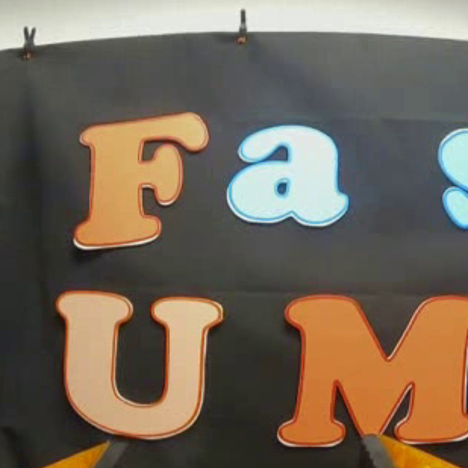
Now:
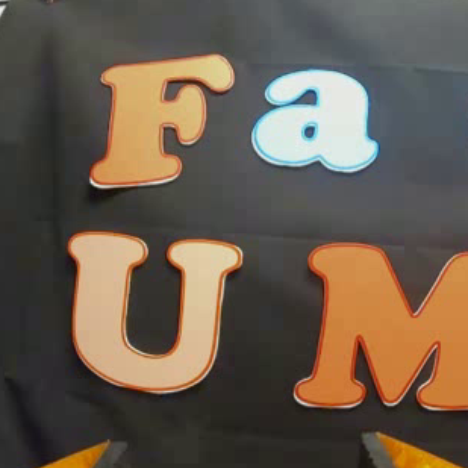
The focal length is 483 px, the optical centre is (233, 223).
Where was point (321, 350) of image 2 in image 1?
[301, 395]
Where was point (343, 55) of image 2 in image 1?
[312, 109]
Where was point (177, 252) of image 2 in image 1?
[161, 309]
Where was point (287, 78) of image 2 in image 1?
[258, 134]
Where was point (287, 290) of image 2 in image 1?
[266, 341]
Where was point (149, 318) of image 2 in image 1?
[137, 371]
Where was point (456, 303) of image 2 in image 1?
[428, 345]
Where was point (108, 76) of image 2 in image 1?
[86, 136]
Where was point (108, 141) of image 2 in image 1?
[89, 202]
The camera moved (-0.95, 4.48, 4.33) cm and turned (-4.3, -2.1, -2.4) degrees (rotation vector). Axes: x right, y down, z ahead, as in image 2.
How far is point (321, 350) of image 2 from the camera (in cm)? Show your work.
Match in image 1: (301, 395)
Lens distortion: too large to triangulate
Estimated depth ~ 71.0 cm
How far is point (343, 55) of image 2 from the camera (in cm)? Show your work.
Match in image 1: (312, 109)
Lens distortion: too large to triangulate
Estimated depth ~ 83.2 cm
